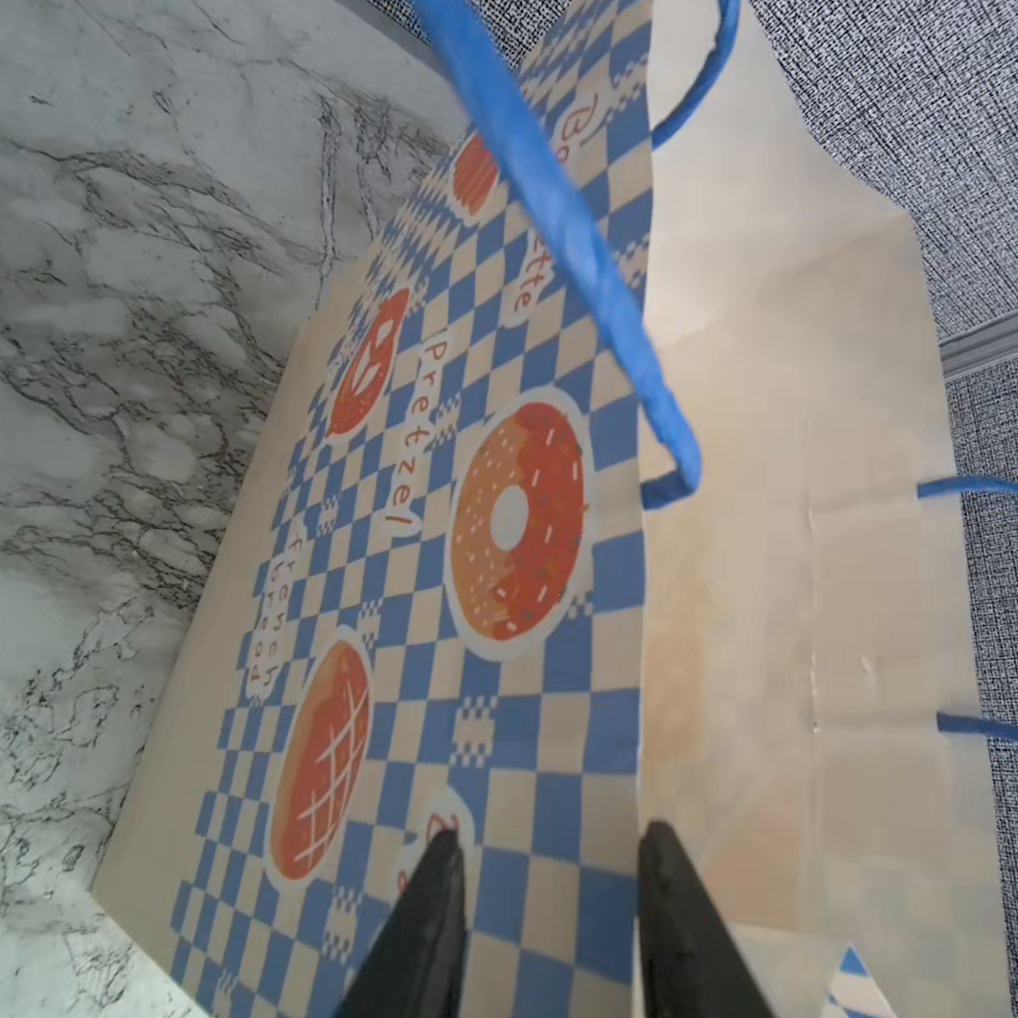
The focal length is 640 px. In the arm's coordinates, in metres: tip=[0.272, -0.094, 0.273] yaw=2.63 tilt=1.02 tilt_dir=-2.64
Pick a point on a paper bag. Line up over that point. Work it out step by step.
Paper bag: pixel (429, 666)
Spot straight below the gripper: (540, 846)
Error right in the image ≈ 0.001 m
Error up in the image ≈ 0.026 m
Image right, in the arm's axes = (cos(yaw), sin(yaw)) = (cos(2.63), sin(2.63)) = (-0.872, 0.490)
Image up, in the arm's axes = (-sin(yaw), cos(yaw)) = (-0.490, -0.872)
Move = error right × image right + error up × image up = 0.001 × (-0.872, 0.490) + 0.026 × (-0.490, -0.872) = (-0.014, -0.022) m
Target = tip + move = (0.272, -0.094) + (-0.014, -0.022) = (0.258, -0.116) m
Length of the move = √((-0.014)² + (-0.022)²) = 0.026 m
Already lined up (within 0.02 m)? 0.026 ≥ 0.02, so no
